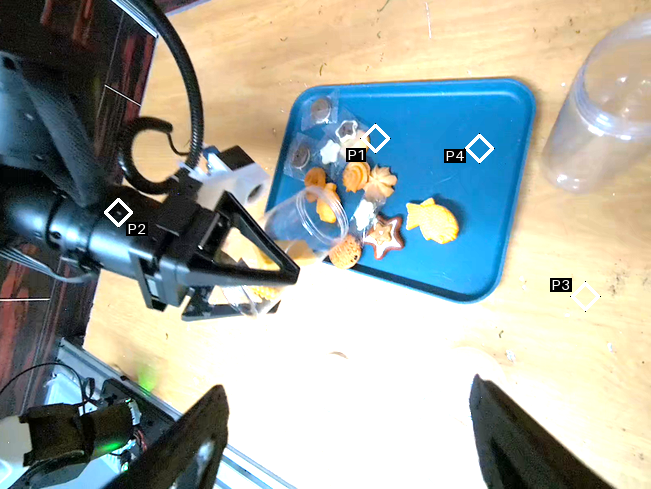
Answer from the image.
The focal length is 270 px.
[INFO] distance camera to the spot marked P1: 34.2 cm
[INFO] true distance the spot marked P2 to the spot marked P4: 31.9 cm
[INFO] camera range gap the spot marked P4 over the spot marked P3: 5.8 cm
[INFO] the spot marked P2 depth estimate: 18.6 cm
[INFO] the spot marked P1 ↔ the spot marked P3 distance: 26.3 cm
